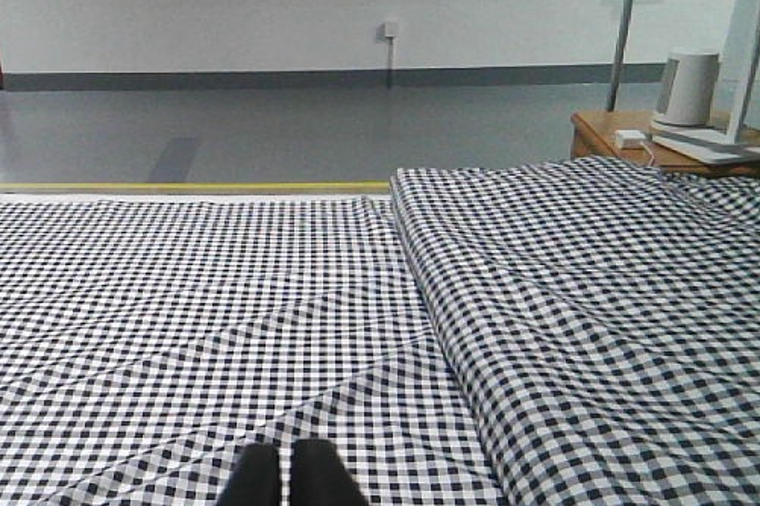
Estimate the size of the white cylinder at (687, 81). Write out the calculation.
Physical span ≈ 17.6 cm
Endpoints: (679, 125), (694, 51)
Span in the image = √((694 - 679)² + (125 - 51)²) = 76 px
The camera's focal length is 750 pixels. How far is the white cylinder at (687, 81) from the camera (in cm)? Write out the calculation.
Distance from the camera = focal length · physical span / span in the image = 750 · 17.6 / 76 = 173.7 cm
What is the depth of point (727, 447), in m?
0.66
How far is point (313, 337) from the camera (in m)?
1.03
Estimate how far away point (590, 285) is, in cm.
97.9
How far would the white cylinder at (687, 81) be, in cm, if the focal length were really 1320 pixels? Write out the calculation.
Distance from the camera = focal length · physical span / span in the image = 1320 · 17.6 / 76 = 305.7 cm
